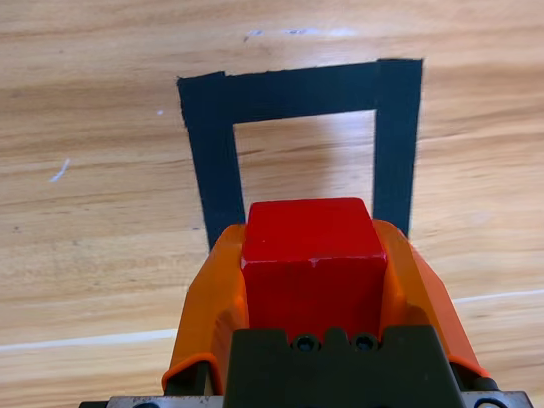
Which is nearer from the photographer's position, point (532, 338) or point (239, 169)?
point (239, 169)

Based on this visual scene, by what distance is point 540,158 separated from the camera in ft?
0.60

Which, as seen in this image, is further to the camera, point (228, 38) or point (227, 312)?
point (228, 38)

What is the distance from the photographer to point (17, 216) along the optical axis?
185 mm

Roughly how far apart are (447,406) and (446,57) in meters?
0.15

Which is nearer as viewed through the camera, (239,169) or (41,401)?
(239,169)

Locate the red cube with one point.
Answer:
(313, 257)

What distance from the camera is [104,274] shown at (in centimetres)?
20.1

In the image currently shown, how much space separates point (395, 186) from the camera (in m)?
0.19

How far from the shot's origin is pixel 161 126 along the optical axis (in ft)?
0.56

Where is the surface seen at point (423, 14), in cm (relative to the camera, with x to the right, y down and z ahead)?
(6.1, -7.6, 15.7)

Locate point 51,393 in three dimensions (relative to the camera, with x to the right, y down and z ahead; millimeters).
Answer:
(-132, 113, 233)

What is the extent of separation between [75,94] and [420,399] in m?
0.17

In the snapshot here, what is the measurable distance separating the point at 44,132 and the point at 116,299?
0.296 feet

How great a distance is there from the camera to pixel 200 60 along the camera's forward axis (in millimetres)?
161

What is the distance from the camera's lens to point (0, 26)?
0.15 meters

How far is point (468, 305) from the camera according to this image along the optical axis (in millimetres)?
220

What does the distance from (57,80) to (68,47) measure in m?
0.01
